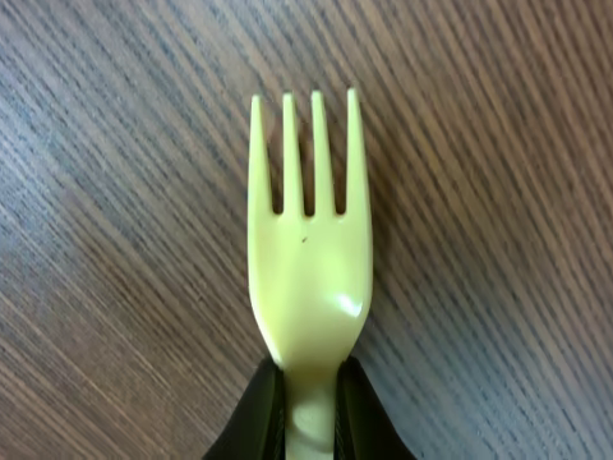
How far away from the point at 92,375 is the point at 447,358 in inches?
3.36

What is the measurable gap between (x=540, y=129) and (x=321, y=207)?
4.7 cm

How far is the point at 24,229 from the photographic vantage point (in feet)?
0.298

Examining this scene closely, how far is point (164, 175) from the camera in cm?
8.7

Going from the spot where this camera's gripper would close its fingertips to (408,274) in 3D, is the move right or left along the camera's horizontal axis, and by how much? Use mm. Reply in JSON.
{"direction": "right", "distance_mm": 21}

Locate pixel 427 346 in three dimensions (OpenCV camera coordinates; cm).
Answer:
(2.8, 2.7, 9.6)

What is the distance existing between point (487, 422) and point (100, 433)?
9.8cm

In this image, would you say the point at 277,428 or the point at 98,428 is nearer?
the point at 277,428

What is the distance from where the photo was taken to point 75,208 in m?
0.089

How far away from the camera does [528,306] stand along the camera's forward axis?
92 millimetres

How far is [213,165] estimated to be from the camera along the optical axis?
3.37 inches

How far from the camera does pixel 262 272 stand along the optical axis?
8.5 cm

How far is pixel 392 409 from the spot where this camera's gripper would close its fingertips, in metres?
0.023

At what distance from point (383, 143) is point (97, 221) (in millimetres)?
63

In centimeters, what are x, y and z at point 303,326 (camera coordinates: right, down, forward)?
(-0.1, 2.0, 8.6)

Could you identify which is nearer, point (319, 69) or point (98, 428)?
point (319, 69)

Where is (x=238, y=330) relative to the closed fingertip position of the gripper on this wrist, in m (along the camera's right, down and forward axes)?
(-0.017, -0.011, 0.001)

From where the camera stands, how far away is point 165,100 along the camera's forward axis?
0.270ft

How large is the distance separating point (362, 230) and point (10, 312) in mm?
83

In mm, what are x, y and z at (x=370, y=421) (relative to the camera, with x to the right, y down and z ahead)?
(10, 30, 64)

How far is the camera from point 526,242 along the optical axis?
0.287 ft

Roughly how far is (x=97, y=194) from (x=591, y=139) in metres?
0.102

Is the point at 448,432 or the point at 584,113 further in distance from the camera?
the point at 448,432

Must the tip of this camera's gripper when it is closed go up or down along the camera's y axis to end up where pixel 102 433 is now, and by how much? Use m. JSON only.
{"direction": "down", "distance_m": 0.018}

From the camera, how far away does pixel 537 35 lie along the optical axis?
0.076 meters
